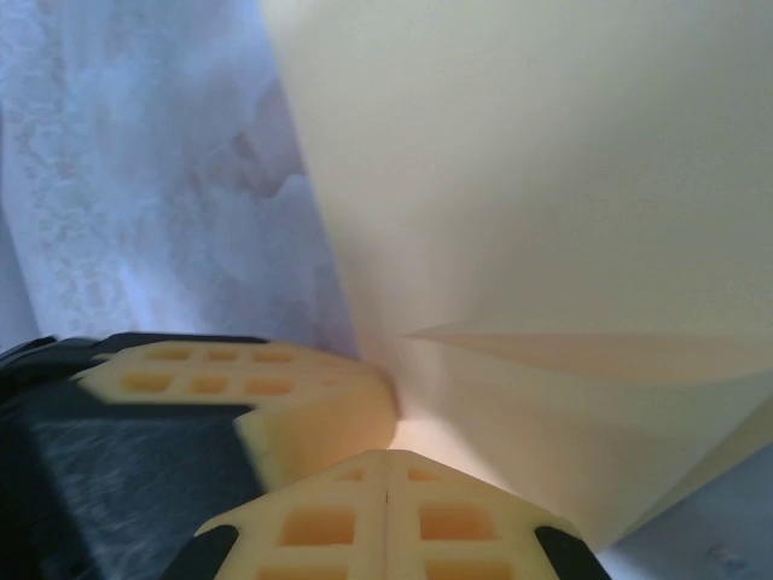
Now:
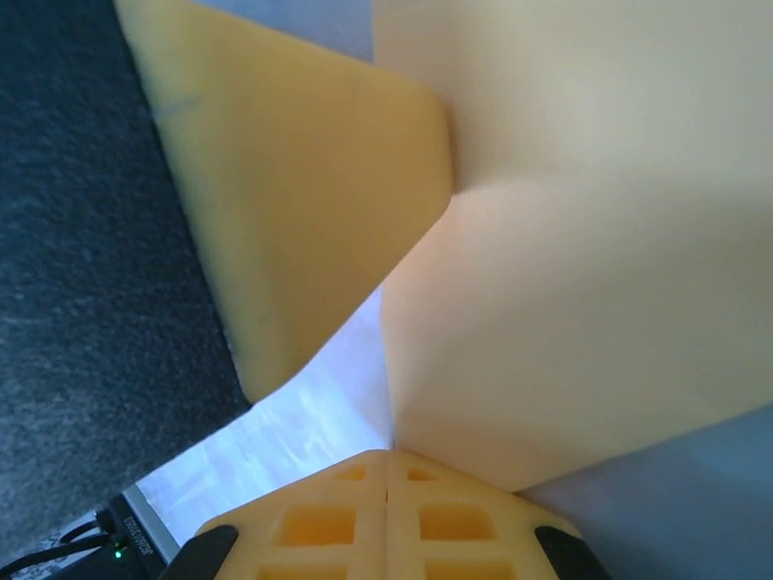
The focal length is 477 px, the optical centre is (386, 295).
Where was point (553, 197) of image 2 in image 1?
[447, 420]
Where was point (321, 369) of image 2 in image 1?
hidden
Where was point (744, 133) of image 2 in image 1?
[520, 402]
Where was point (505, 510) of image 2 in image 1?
on the gripper
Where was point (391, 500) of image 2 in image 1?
on the gripper
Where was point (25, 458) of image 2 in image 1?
out of view
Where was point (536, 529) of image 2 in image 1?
on the gripper
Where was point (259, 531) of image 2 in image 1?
on the gripper
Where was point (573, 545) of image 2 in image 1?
on the gripper
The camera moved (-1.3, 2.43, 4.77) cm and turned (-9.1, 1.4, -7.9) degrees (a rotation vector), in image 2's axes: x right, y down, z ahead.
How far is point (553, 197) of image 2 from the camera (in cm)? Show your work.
Same point in image 1: (447, 420)
Lens distortion: small
Without the rotation = (447, 420) rotated by (9.1, -1.4, 7.9) degrees = (422, 348)
Disparity in y = 348 - 197 = 151 px
Pixels from centre = 348 - 295 = 53 px
Depth = (focal length * move down - pixels from centre * move ahead) / disparity = (477 * 2.43 - 53 * 4.77) / 151 = (1159.11 - 252.81) / 151 = 906.3 / 151 = 6.0 cm
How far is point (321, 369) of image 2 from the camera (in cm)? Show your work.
Same point in image 1: hidden, so can't triangulate
Depth by eye ~ 10.9 cm
